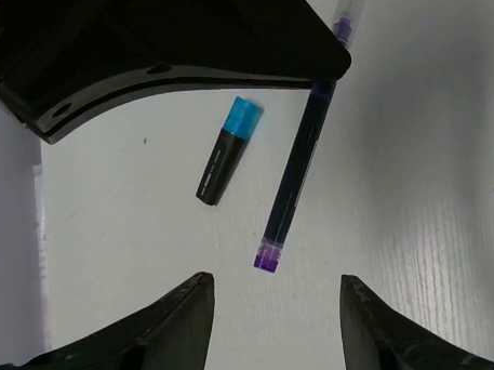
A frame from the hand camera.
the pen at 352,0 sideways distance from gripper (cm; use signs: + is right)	+6
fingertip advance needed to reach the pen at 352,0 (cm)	29
